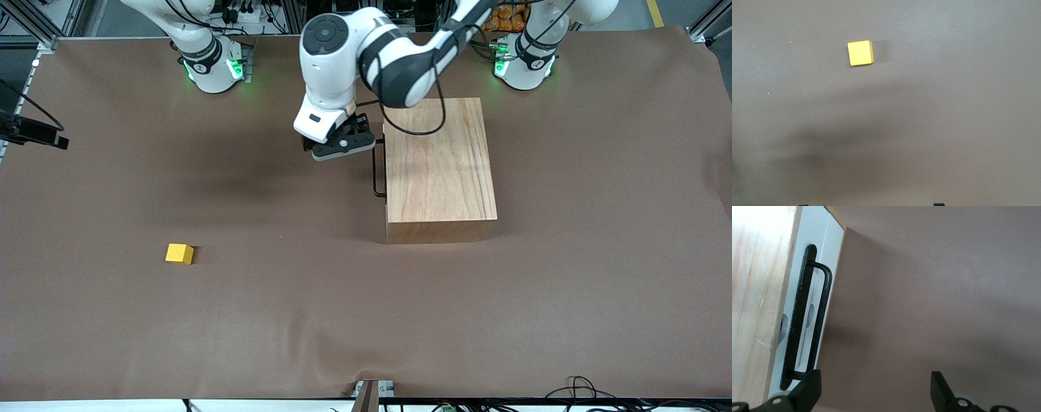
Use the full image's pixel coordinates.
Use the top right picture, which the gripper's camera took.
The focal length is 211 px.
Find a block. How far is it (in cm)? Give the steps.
Location: (861, 53)
Edges: (859, 41), (862, 64)
Apparent size = sqrt((862 - 859)^2 + (64 - 41)^2) = 23 px
True size ≈ 5.1 cm
Depth = focal length * true size / apparent size = 211 * 5.1 / 23 = 46.8 cm
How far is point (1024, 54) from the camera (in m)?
0.50
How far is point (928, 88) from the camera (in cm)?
54.2
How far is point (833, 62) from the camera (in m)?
0.54
